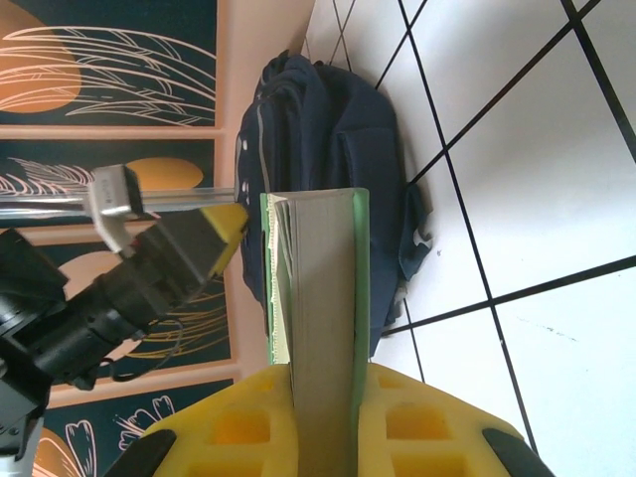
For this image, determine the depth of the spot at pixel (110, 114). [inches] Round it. 26in
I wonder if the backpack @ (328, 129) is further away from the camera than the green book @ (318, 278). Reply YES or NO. YES
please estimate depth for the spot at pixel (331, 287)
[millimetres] 71mm
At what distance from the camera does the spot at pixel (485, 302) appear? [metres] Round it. 0.23m
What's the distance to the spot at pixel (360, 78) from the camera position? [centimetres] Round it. 34cm
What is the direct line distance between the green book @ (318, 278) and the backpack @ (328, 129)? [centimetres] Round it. 27cm
